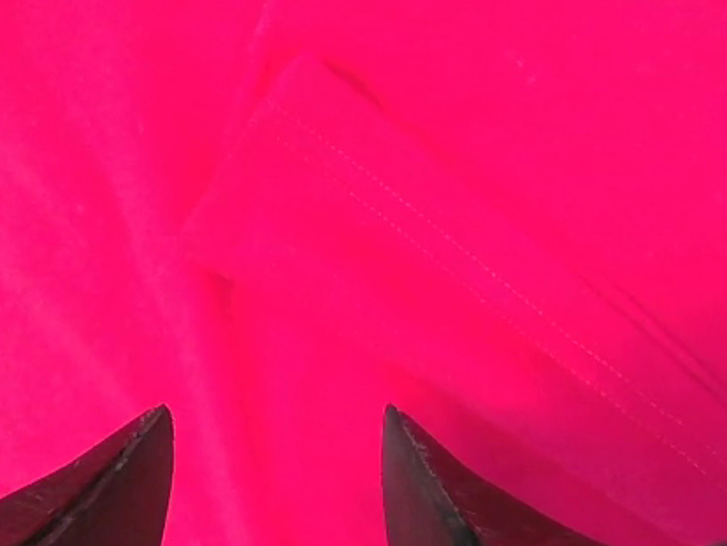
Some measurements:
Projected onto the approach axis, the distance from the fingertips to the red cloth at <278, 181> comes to 0.08 meters.
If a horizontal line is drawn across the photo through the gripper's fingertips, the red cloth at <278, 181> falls above it.
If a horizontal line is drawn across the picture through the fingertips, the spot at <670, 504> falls below it.
